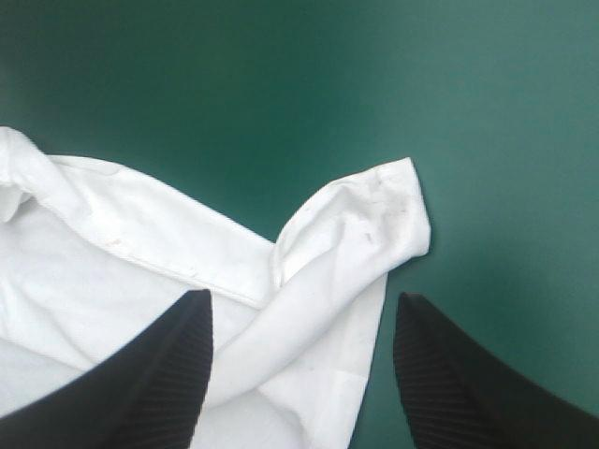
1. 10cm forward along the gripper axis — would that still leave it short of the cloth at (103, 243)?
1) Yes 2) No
1) Yes
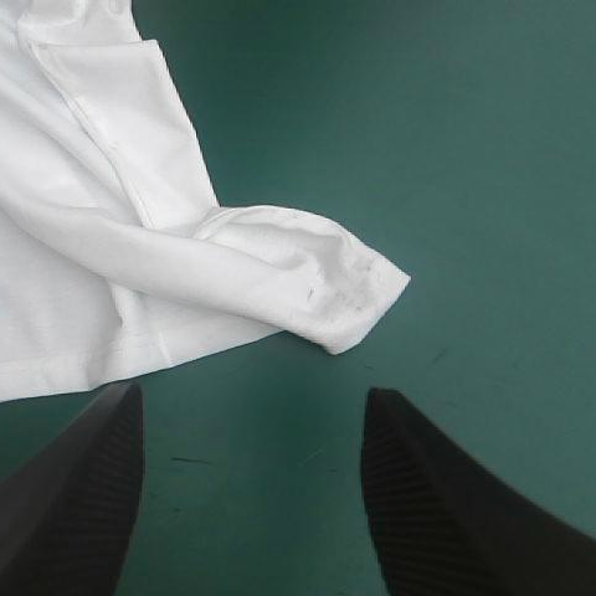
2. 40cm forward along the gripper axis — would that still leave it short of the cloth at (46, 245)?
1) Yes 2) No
2) No
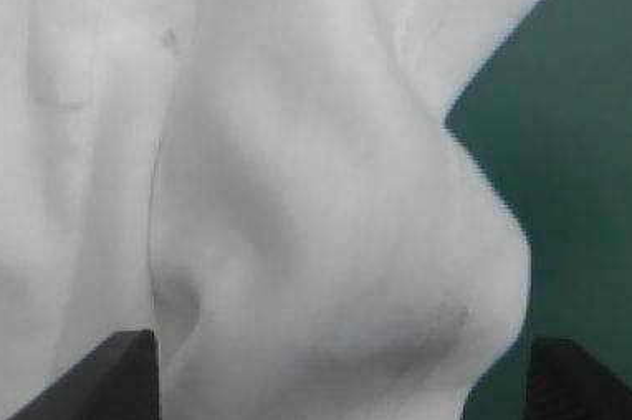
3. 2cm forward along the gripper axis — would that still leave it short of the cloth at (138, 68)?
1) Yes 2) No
1) Yes
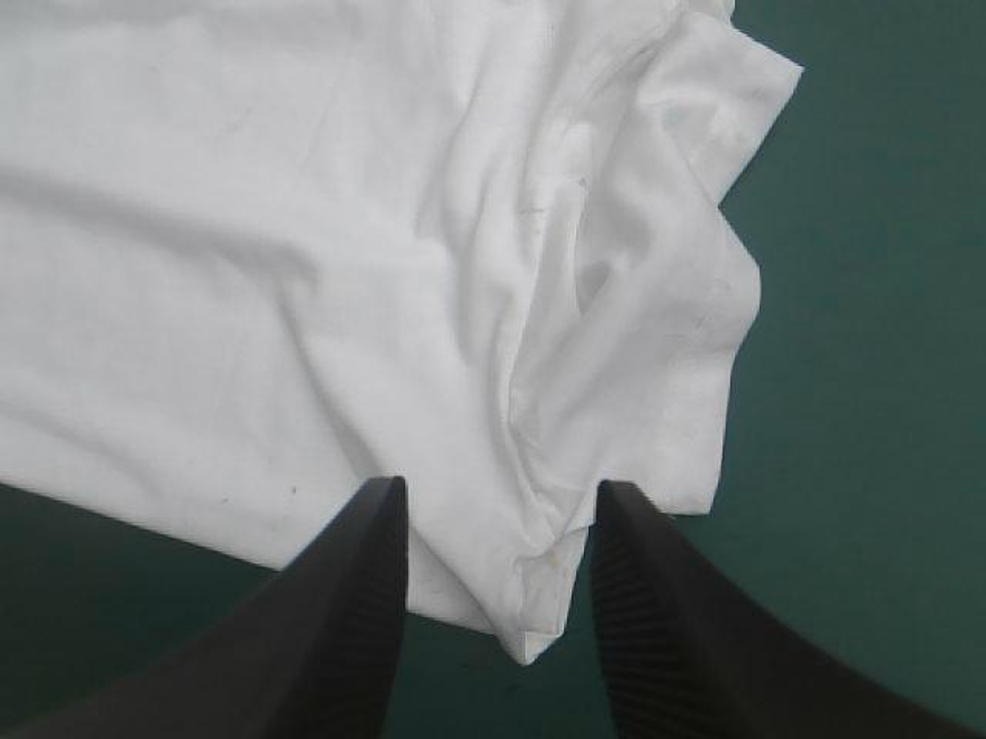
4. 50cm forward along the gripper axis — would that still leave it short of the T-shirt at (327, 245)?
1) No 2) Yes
1) No
